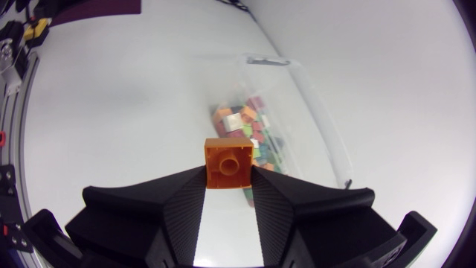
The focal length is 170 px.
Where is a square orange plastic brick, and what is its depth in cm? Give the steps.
Location: (228, 151)
Edge pixels: (206, 163), (251, 163)
Apparent size = 251 − 206 = 45 px
Real size ≈ 3.0 cm
Distance from the camera = focal length × real size ÷ apparent size = 170 × 3.0 ÷ 45 = 11.3 cm
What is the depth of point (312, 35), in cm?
54.6
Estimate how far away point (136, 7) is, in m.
0.409
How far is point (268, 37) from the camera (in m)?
0.726
